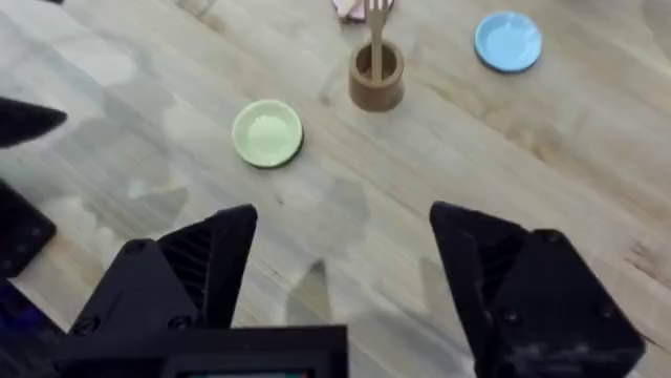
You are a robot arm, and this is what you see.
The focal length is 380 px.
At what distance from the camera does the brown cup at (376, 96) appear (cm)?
41.7

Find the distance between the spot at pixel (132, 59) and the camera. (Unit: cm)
47.1

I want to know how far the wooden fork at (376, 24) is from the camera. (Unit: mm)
371

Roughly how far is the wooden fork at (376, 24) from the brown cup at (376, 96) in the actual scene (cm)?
7.4

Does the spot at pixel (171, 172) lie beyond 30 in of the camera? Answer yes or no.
no

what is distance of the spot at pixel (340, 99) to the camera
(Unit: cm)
45.5

